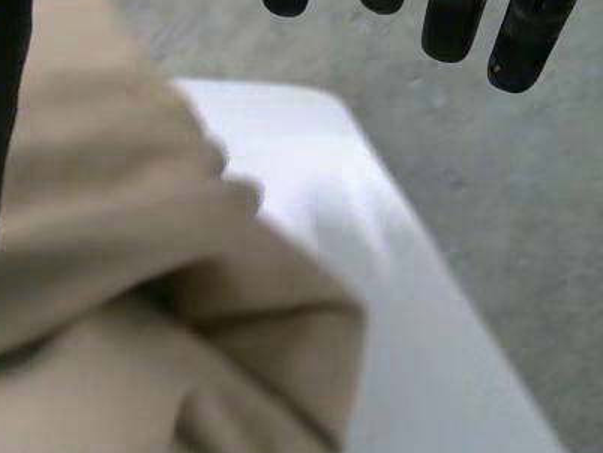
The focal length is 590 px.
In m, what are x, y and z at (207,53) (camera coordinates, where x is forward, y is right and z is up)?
(0.522, -0.084, 0.155)

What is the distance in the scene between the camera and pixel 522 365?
0.709 meters

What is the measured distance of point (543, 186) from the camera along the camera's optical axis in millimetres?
605

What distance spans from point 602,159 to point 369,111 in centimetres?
23.9

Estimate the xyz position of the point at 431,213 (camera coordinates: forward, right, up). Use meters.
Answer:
(0.607, 0.130, 0.013)

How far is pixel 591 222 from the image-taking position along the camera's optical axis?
2.058ft

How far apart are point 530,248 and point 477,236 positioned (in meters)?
0.060

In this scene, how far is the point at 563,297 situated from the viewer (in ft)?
2.192

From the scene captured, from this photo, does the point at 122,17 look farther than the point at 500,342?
No

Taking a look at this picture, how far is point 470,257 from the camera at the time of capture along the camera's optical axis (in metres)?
0.635

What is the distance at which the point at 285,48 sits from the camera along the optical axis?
0.527m

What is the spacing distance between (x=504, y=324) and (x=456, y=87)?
283 millimetres

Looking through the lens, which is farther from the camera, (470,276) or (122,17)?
(470,276)

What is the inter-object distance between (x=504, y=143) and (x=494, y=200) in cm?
6.0

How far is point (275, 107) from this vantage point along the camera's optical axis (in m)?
0.467

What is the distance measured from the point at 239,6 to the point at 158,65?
0.089 meters

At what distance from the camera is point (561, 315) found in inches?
26.78

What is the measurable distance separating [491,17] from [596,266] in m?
0.299

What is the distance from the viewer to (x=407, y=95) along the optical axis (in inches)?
21.77

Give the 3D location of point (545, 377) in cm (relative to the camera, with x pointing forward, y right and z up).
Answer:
(72.1, 28.9, -18.0)
